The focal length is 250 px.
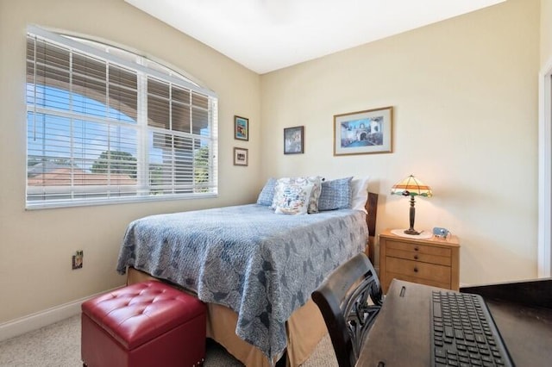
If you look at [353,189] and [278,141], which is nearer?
[353,189]

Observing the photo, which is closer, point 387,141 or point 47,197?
point 47,197

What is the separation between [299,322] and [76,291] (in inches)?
74.4

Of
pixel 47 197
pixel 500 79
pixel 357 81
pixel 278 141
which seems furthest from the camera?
pixel 278 141

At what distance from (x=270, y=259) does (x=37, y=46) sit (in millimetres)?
2323

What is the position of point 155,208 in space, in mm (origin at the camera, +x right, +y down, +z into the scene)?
(-1248, 264, 2566)

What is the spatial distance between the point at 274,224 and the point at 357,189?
4.45ft

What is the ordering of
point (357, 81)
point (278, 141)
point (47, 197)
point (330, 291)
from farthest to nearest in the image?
point (278, 141)
point (357, 81)
point (47, 197)
point (330, 291)

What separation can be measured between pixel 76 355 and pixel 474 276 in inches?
128

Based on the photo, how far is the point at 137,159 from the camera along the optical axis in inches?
96.7

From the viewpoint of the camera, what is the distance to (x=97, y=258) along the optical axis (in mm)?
2176

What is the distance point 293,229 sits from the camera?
5.38 ft

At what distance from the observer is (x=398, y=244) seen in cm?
232

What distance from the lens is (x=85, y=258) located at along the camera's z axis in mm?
2105

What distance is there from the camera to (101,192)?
7.17ft

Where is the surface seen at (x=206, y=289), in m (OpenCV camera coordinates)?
(-0.40, 0.62, 1.43)

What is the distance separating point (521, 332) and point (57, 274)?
2.73 m

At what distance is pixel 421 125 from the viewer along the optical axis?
2623mm

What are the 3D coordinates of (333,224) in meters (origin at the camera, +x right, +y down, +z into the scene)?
(0.48, 0.34, 2.05)

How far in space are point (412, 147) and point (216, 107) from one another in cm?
240

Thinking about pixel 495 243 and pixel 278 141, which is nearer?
pixel 495 243

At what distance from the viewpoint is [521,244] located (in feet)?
7.14

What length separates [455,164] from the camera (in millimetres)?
2449
